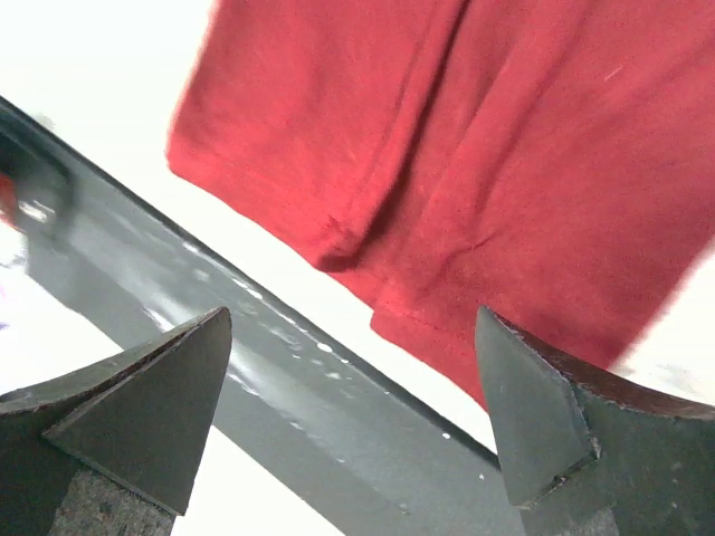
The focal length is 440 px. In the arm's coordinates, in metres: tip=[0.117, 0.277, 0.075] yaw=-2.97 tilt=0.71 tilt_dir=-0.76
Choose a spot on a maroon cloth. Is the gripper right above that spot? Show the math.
Maroon cloth: at (455, 155)
Where the gripper would land: (408, 275)
Error right in the image ≈ 0.017 m
Error up in the image ≈ 0.051 m
Image right, in the arm's axes = (cos(yaw), sin(yaw)) = (cos(-2.97), sin(-2.97)) = (-0.985, -0.171)
Image up, in the arm's axes = (-sin(yaw), cos(yaw)) = (0.171, -0.985)
Move = error right × image right + error up × image up = 0.017 × (-0.985, -0.171) + 0.051 × (0.171, -0.985) = (-0.008, -0.053) m
Goal = tip + move = (0.117, 0.277) + (-0.008, -0.053) = (0.109, 0.224) m
Distance to move = √((-0.008)² + (-0.053)²) = 0.054 m
Lined up (within 0.02 m)? 0.054 ≥ 0.02, so no
